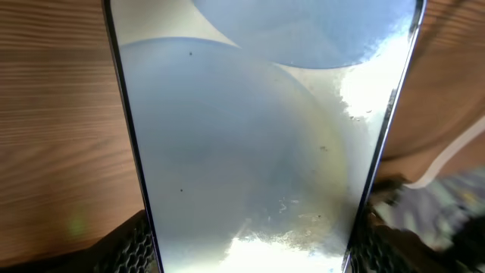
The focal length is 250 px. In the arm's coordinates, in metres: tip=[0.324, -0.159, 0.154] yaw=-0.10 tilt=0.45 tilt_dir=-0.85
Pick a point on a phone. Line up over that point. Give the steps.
Phone: at (260, 80)
Where the gripper would land: (240, 224)
Gap right in the image ≈ 0.010 m
Gap up in the image ≈ 0.054 m
Image right, in the arm's axes = (cos(yaw), sin(yaw)) = (cos(-0.10), sin(-0.10)) = (0.995, -0.100)
Image up, in the arm's axes = (-sin(yaw), cos(yaw)) = (0.100, 0.995)
Move = gap right × image right + gap up × image up = 0.010 × (0.995, -0.100) + 0.054 × (0.100, 0.995) = (0.015, 0.053) m
New position = tip + move = (0.324, -0.159) + (0.015, 0.053) = (0.339, -0.106) m
Length of the move = √(0.015² + 0.053²) = 0.055 m
Lined up already (within 0.02 m)? 0.055 ≥ 0.02, so no
